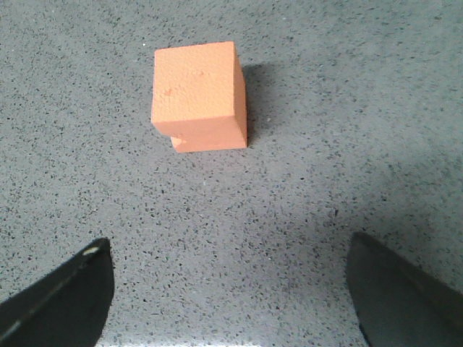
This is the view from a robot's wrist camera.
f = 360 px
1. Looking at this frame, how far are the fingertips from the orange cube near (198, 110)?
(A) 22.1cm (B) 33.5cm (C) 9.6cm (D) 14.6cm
D
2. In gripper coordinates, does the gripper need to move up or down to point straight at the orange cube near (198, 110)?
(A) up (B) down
A
